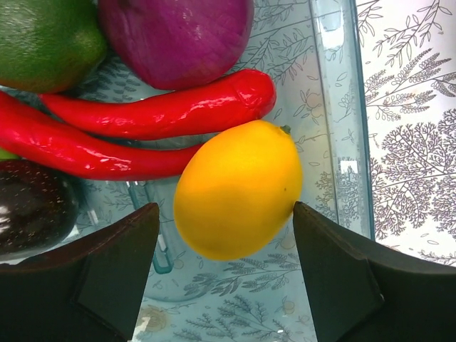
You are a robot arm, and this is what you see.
Prompt: Is the fingertip distance to the yellow lemon at (238, 192) shorter than 3.9 cm? True or false?
Response: true

Prompt: Is the fingertip distance to the green fruit at (53, 42) shorter than 20 cm? True or false?
Response: true

Prompt: Is the fingertip distance to the chili at (214, 107) shorter than 3 cm? True or false?
Response: false

Prompt: Is the fingertip distance to the dark round fruit at (38, 203) shorter than 24 cm? True or false?
Response: true

